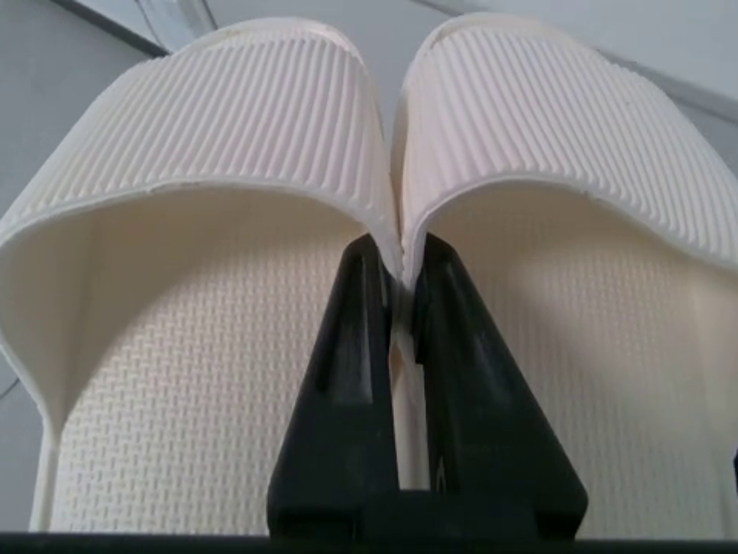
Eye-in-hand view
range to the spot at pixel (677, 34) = 36.9 cm
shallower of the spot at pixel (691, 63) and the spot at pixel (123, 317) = the spot at pixel (123, 317)
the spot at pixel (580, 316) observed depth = 15.6 cm
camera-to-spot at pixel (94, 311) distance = 15.5 cm
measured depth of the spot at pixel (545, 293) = 15.7 cm
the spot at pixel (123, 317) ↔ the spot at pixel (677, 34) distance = 41.7 cm
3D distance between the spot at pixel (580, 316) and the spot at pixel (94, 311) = 15.0 cm
